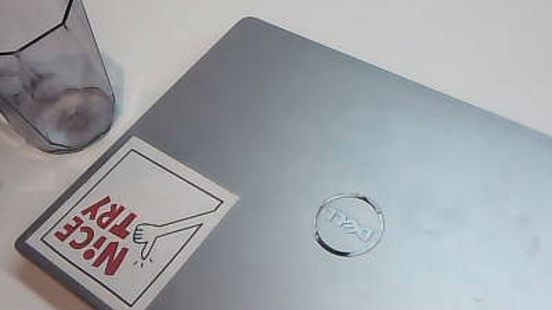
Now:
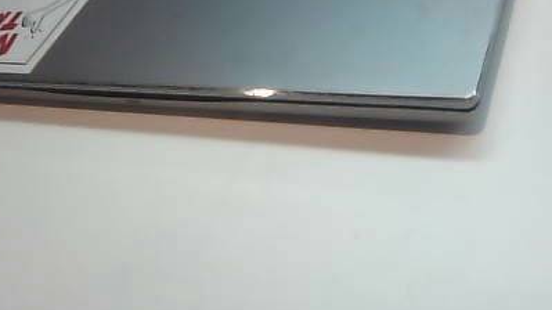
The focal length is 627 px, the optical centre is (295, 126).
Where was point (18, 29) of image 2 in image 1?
[129, 243]
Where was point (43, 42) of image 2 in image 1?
[152, 281]
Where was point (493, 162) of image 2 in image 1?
out of view
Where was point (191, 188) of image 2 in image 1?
out of view
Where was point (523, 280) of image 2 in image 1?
out of view
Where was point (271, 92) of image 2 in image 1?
out of view
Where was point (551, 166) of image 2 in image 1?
out of view
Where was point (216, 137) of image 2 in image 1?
out of view
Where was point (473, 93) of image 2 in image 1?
out of view
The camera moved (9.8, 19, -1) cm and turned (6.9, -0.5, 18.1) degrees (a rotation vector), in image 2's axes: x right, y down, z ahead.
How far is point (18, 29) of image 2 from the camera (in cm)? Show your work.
Same point in image 1: (129, 243)
Lens distortion: small
With the camera's turn undone = (129, 243) rotated by (-6.9, 0.5, -18.1) degrees = (187, 369)
Parallax in y = 369 − 29 = 340 px
Pixels from centre = 369 − 126 = 243 px
Depth = (focal length × move down − pixels from centre × move ahead) / parallax = (627 × 19 − 243 × (-1)) / 340 = (11913 − (-243)) / 340 = 12156 / 340 = 35.8 cm
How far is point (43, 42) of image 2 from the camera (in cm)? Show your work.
Same point in image 1: (152, 281)
Lens distortion: small
With the camera's turn undone = (152, 281) rotated by (-6.9, 0.5, -18.1) degrees = (221, 401)
Parallax in y = 401 − 42 = 359 px
Pixels from centre = 401 − 126 = 275 px
Depth = (focal length × move down − pixels from centre × move ahead) / parallax = (627 × 19 − 275 × (-1)) / 359 = (11913 − (-275)) / 359 = 12188 / 359 = 33.9 cm
